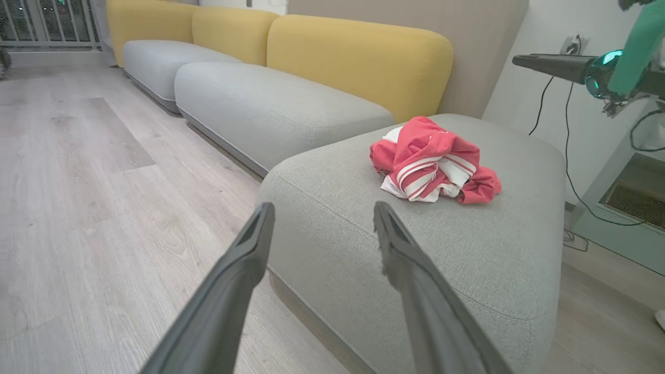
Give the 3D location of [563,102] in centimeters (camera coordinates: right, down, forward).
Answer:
(109.7, -35.6, 114.8)

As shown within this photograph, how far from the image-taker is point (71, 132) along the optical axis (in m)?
1.216

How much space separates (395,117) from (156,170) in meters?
1.069

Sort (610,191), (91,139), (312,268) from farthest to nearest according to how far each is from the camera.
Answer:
1. (91,139)
2. (610,191)
3. (312,268)

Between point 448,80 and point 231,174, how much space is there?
113.7 cm

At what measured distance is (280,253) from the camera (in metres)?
0.528

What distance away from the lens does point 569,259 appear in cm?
93.9

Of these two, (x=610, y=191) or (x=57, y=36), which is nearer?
(x=610, y=191)

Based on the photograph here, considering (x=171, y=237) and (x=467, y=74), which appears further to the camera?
(x=467, y=74)

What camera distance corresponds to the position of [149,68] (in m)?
1.596

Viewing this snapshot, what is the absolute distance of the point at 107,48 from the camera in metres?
2.471

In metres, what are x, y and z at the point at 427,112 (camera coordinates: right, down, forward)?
(0.474, -0.324, 1.245)

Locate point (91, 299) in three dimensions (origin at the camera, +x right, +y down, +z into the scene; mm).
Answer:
(-548, 280, 555)

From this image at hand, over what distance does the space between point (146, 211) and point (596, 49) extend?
1.886 m

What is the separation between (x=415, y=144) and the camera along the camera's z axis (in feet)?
1.402

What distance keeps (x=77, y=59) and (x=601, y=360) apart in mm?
4104

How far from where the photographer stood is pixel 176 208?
87.0cm

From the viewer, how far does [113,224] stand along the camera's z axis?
2.500ft

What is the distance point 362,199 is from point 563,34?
136.7 cm

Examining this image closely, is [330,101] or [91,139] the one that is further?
[91,139]

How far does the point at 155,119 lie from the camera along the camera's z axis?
1514 mm

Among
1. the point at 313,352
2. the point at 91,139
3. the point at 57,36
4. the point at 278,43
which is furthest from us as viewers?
the point at 57,36

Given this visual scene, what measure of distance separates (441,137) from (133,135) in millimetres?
1481
